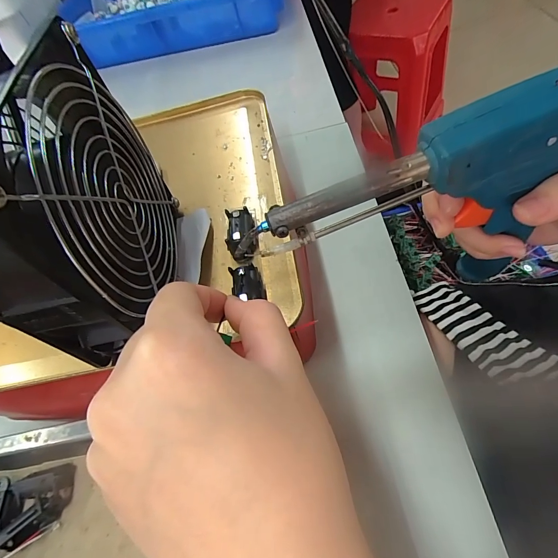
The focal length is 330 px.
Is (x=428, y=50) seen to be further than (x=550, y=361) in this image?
Yes

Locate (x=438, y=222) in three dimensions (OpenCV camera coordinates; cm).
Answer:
(9.5, -3.4, 19.7)

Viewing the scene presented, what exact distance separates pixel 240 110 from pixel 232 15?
27.0 centimetres

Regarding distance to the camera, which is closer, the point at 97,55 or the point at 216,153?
the point at 216,153

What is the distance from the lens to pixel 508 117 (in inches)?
5.56

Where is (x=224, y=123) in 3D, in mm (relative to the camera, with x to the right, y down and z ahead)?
(-47, -134, 285)

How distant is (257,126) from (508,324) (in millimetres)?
309

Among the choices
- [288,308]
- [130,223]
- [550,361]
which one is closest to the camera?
[130,223]

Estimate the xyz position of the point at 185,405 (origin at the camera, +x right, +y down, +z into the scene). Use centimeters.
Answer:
(-2.6, 3.4, 9.1)

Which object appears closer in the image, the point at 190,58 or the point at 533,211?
the point at 533,211

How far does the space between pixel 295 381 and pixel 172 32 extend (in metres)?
0.552

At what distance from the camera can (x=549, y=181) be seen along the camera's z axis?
0.169 metres

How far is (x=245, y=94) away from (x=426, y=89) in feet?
3.988

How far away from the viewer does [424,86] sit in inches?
47.89

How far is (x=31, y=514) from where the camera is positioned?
19.6 cm

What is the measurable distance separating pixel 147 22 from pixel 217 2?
0.107 metres

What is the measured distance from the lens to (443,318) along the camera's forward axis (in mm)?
369

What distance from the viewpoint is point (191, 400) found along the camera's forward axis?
9.1cm

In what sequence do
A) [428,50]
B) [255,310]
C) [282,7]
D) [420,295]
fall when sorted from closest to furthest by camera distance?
[255,310] < [420,295] < [282,7] < [428,50]

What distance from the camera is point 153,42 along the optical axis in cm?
49.1

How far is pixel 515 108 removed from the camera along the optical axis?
0.143 meters

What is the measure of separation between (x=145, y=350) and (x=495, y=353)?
340mm

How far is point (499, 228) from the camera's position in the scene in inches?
8.06
